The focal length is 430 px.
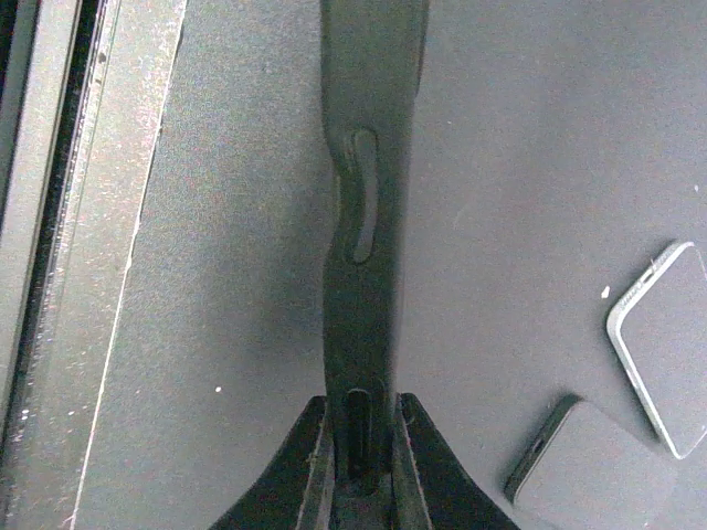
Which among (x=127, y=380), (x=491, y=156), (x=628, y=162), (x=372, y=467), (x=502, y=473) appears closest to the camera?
(x=372, y=467)

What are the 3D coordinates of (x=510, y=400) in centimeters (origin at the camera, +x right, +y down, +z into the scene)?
(8.2, 6.8, 21.7)

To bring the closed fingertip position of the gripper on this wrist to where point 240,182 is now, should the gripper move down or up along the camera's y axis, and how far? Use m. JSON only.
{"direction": "up", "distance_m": 0.060}

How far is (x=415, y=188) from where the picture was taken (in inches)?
6.48

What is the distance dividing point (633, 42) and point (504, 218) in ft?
0.326

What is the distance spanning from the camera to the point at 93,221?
125mm

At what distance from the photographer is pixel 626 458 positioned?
0.873 feet

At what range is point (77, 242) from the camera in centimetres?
12.5

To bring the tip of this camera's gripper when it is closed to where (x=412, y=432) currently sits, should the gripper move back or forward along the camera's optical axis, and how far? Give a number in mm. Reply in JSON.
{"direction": "back", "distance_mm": 23}

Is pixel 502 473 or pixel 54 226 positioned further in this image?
pixel 502 473

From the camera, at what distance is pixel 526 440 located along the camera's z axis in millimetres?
231

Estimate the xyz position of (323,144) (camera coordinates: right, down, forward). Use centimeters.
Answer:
(-0.9, -4.1, 14.6)

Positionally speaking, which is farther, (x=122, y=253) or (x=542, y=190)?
(x=542, y=190)

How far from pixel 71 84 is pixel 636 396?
12.54 inches

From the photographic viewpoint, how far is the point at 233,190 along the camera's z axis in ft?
0.454

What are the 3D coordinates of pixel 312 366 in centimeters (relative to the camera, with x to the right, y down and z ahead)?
(-1.4, 3.8, 16.6)

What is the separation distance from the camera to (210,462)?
6.26 inches

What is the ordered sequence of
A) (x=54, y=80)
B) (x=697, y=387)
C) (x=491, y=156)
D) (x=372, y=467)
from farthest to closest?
1. (x=697, y=387)
2. (x=491, y=156)
3. (x=54, y=80)
4. (x=372, y=467)

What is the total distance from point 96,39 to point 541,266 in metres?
0.191

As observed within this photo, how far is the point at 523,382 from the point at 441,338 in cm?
6.2

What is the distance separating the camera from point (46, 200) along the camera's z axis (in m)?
0.120

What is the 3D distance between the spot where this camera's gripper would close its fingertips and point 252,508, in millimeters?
46

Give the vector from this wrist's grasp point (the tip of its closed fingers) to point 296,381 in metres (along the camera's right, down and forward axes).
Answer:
(-0.023, 0.011, 0.070)

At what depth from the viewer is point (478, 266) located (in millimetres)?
187

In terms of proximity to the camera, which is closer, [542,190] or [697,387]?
[542,190]

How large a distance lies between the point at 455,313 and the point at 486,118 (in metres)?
0.081

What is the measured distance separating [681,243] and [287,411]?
0.752 ft
